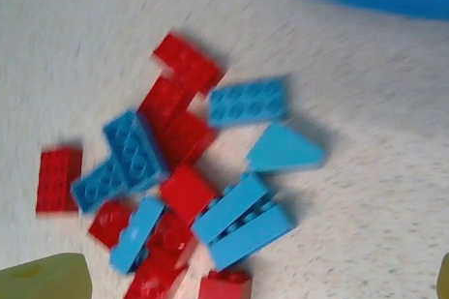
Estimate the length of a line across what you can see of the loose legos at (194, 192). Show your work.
True span ≈ 18.8 cm
Opposite edges: (114, 268), (287, 107)
Span in the image = √((287 - 114)² + (268 - 107)²) = 236 px
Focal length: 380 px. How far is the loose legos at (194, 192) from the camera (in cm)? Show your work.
Distance = focal length × true span / span in the image = 380 × 18.8 / 236 = 30.3 cm
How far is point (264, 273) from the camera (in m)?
0.30
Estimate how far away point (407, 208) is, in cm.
28.1
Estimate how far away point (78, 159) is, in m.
0.36
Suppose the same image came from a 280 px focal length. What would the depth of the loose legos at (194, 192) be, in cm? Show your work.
Distance = focal length × true span / span in the image = 280 × 18.8 / 236 = 22.3 cm
